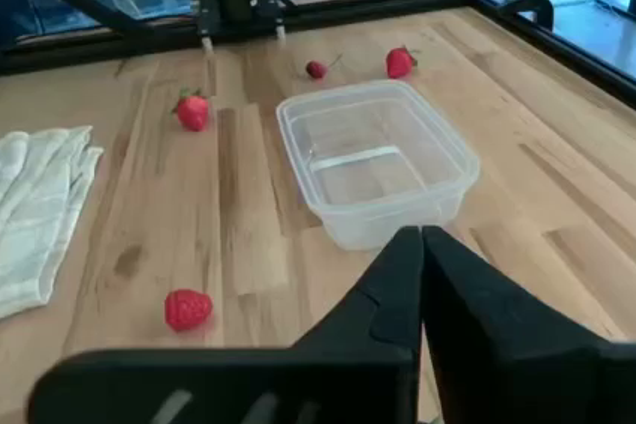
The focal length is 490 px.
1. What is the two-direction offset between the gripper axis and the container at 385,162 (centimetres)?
left: 0.6 centimetres and down: 9.7 centimetres
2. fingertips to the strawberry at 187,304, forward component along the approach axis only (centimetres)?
14.7 centimetres
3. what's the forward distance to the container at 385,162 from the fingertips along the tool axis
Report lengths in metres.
0.313 metres
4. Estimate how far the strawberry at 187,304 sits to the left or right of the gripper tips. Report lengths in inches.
left: 5.0 inches
